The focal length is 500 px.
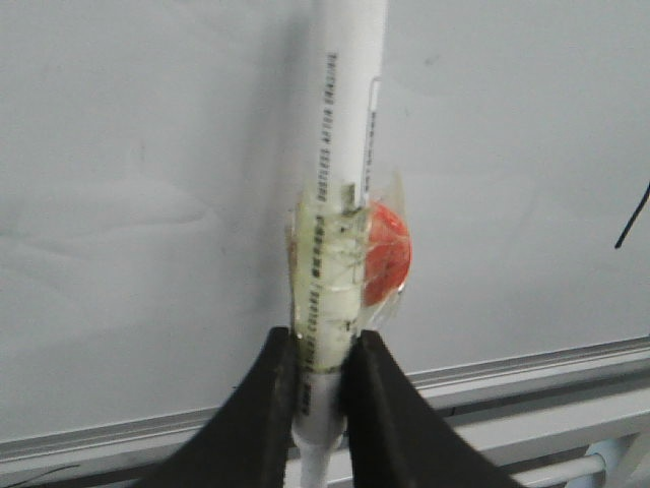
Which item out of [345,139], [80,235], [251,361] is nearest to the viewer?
[345,139]

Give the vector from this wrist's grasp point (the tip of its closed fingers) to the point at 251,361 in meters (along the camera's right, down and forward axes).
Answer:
(-0.024, 0.012, 0.048)

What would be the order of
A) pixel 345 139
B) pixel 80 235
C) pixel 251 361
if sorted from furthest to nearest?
pixel 251 361, pixel 80 235, pixel 345 139

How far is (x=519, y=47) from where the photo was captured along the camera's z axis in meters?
0.134

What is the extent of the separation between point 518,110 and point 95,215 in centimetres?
11.8

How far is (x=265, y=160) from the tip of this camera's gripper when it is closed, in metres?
0.053

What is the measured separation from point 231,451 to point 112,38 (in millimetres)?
84

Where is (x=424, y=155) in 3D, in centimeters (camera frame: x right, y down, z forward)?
(2.8, -2.0, 14.3)

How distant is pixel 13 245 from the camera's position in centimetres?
12.0

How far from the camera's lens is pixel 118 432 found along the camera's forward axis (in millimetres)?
158

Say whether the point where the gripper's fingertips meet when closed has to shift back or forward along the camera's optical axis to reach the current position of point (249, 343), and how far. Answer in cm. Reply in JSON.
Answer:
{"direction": "forward", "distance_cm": 4.4}

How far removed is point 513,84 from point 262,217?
79 mm

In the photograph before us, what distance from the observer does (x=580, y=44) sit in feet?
0.460

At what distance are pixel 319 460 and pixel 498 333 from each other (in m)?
0.116

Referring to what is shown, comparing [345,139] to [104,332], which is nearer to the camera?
[345,139]

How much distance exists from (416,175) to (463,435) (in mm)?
145

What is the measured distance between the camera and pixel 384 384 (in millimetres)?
88

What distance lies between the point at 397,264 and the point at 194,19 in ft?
0.223

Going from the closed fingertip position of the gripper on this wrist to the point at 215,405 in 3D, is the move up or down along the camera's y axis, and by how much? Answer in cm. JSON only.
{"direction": "down", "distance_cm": 2.8}

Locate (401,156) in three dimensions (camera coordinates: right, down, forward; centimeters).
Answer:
(2.1, -1.9, 14.1)

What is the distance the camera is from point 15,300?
0.416ft

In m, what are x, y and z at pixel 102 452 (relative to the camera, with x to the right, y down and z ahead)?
(-0.068, 0.069, 0.153)

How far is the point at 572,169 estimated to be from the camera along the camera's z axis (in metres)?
0.165

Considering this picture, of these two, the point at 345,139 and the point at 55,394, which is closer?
the point at 345,139

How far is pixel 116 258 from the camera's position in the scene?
13.0cm

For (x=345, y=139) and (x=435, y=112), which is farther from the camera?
(x=435, y=112)

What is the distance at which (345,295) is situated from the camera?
3.72 inches
